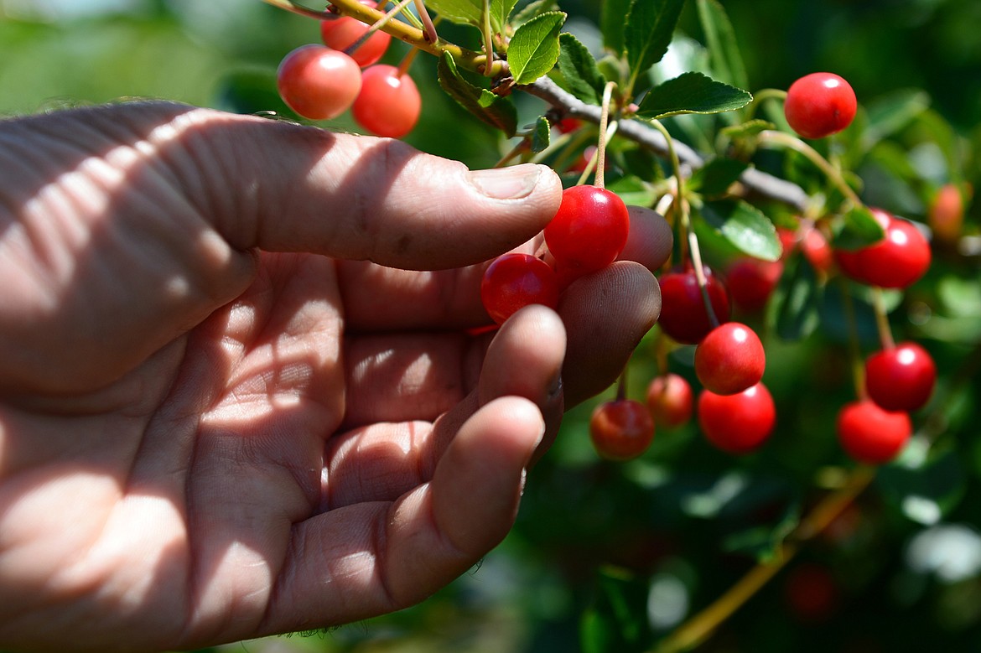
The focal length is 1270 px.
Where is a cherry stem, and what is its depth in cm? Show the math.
Position in the image: (687, 225)
Opposite edges: (658, 121), (713, 327)
Apparent size = sqrt((713 - 658)^2 + (327 - 121)^2) = 213 px
Physical size ≈ 4.4 cm
Distance = focal length * physical size / apparent size = 1270 * 4.4 / 213 = 26.2 cm
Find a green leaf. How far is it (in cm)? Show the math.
Position in the image: (692, 97)
Opposite edges: (641, 101), (749, 93)
Apparent size = sqrt((749 - 641)^2 + (101 - 93)^2) = 108 px
Physical size ≈ 2.1 cm
Distance = focal length * physical size / apparent size = 1270 * 2.1 / 108 = 24.7 cm
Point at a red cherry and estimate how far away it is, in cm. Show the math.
Position in the image: (588, 230)
Opposite edges: (565, 267), (609, 191)
Apparent size = sqrt((609 - 565)^2 + (267 - 191)^2) = 88 px
Physical size ≈ 1.7 cm
Distance = focal length * physical size / apparent size = 1270 * 1.7 / 88 = 24.5 cm
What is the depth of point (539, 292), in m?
0.245
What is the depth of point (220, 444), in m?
0.274
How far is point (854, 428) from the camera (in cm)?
30.8
